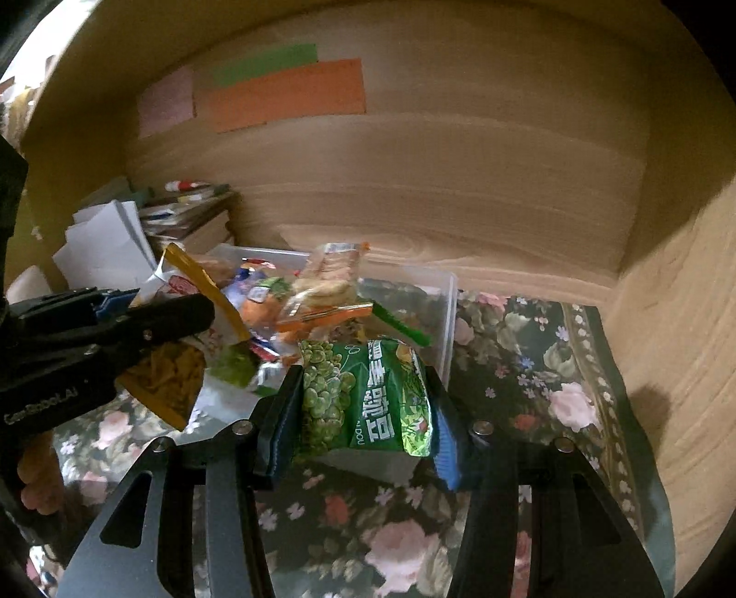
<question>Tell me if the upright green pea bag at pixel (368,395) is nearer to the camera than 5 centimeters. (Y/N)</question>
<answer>N</answer>
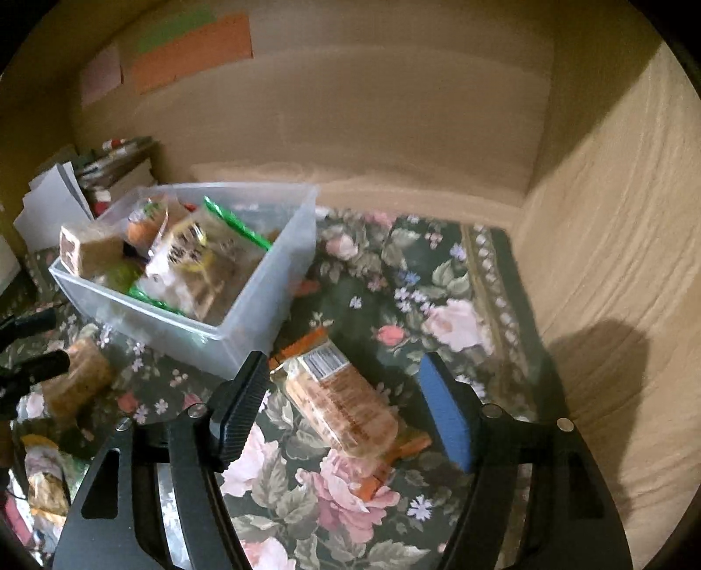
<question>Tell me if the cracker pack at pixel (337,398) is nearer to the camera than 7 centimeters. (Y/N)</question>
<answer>N</answer>
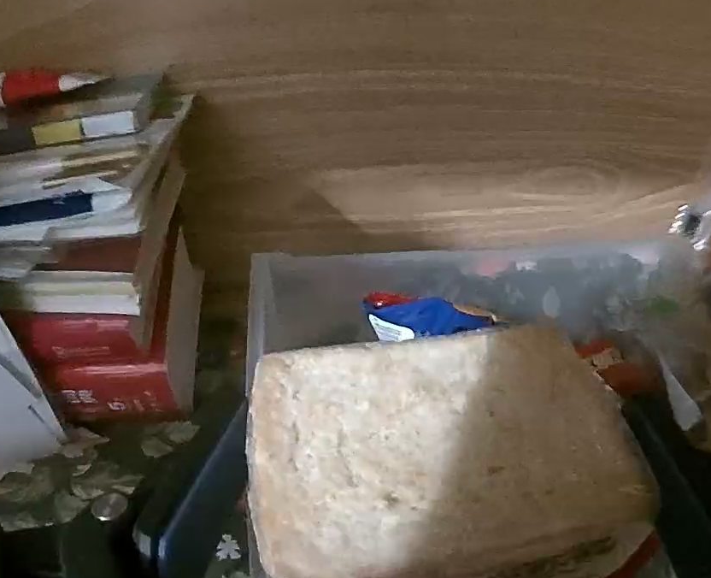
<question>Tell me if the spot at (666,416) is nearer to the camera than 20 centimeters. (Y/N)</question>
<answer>Y</answer>
